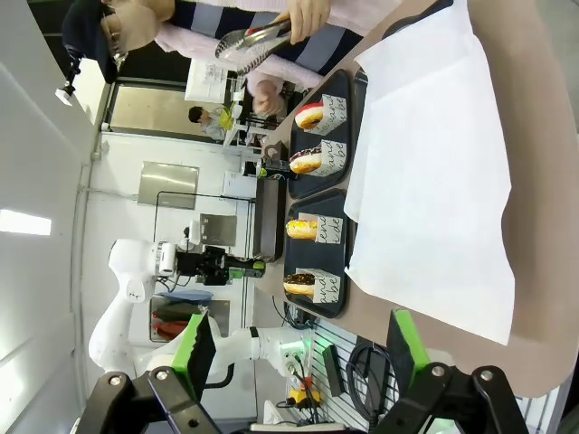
Question: depth of the spot at (543, 182)
(in centimetres)
Answer: 26.7 centimeters

Question: how far away is point (92, 92) from the camera in this shot
(in centimetres)
Answer: 305.4 centimeters

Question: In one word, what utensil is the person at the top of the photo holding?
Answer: Tongs

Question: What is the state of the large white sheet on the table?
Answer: The sheet is spread out across the table.

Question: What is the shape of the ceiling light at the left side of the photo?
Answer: Rectangular

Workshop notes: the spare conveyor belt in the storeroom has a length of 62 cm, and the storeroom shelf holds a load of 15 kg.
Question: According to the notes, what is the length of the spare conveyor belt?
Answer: 62 cm

Question: closest to cam between point (426, 16) and point (242, 410)?
Answer: point (426, 16)

